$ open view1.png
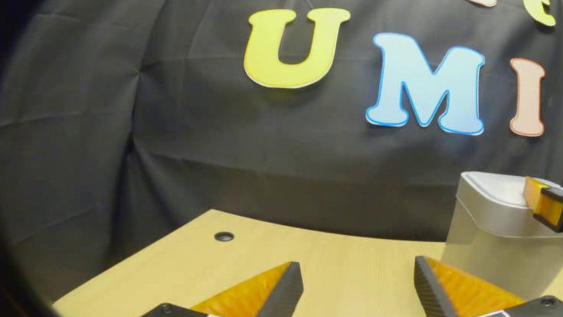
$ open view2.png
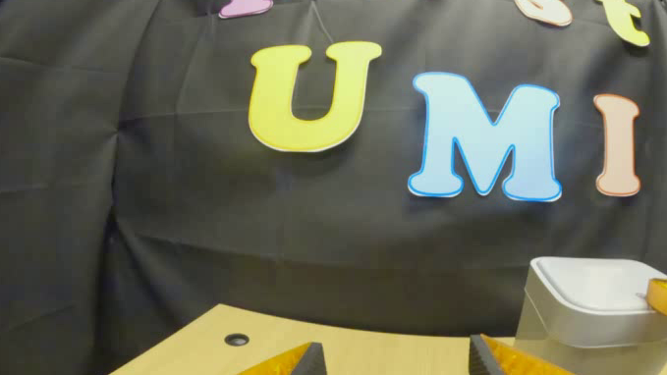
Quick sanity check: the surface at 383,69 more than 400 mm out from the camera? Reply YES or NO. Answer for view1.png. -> YES.
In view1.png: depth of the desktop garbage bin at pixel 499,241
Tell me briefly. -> 210 mm, roughly.
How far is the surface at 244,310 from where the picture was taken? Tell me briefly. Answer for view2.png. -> Depth: 805 mm.
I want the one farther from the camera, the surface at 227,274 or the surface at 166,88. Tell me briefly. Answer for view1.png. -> The surface at 166,88, I'd say.
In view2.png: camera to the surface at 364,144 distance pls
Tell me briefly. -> Roughly 710 mm from the viewpoint.
